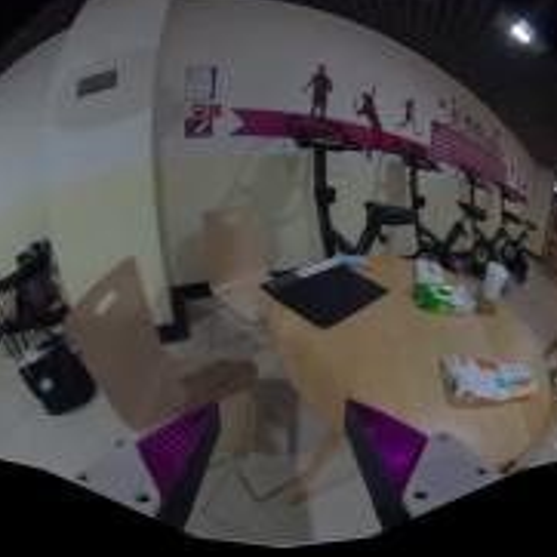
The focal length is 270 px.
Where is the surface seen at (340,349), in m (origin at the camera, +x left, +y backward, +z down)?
(-0.134, -0.561, 0.152)

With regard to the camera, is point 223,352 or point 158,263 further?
point 223,352

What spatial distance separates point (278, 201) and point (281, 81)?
104.9 centimetres

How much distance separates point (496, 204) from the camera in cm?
333.8

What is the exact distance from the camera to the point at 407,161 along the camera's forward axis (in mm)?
2069

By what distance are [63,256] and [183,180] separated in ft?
3.353

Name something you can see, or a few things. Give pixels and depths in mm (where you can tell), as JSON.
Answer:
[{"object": "wooden table", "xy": [355, 346], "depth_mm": 570}, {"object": "pale wall", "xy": [109, 115], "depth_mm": 985}, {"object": "ceiling light", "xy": [518, 29]}]

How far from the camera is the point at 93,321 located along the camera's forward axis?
611 mm

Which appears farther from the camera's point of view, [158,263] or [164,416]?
[158,263]

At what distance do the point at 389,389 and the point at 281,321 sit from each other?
0.300 metres

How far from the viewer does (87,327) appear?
0.586m

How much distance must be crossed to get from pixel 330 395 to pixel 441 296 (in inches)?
20.10

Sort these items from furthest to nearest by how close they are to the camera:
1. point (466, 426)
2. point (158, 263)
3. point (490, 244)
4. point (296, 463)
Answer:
1. point (490, 244)
2. point (158, 263)
3. point (296, 463)
4. point (466, 426)

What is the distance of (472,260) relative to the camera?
116.35 inches

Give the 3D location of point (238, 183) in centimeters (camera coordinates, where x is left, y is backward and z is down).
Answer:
(31.1, -200.4, -75.0)

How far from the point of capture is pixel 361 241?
1564 millimetres

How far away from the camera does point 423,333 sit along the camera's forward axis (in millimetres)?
612

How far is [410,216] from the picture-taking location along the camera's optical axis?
1319 mm
